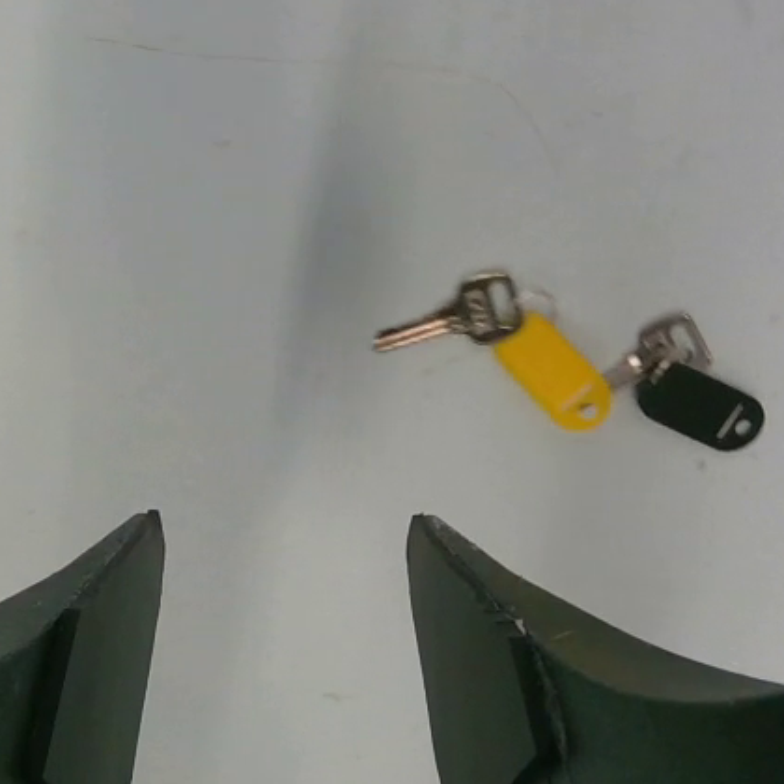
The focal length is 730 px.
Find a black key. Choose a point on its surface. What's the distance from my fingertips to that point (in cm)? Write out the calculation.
Where the fingertips would meet: at (284, 528), depth ≈ 14.9 cm
Black key: at (695, 404), depth ≈ 26.4 cm
Ahead = object depth − fingertip depth = 26.4 − 14.9 = 11.5 cm
Right of the fingertips ≈ 14.9 cm
Down from the fingertips ≈ -3.2 cm
Total distance = √(ahead² + right² + down²) = √(11.5² + 14.9² + (-3.2)²) = 19.1 cm
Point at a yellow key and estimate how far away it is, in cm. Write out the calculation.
Location: (536, 355)
Opposite edges: (516, 332), (600, 420)
Span in the image = √((600 − 516)² + (420 − 332)²) = 122 px
Real span ≈ 4.5 cm
Depth = focal length × real span / span in the image = 730 × 4.5 / 122 = 26.9 cm
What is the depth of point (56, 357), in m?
0.281
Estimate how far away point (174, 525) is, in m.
0.291
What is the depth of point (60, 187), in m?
0.270
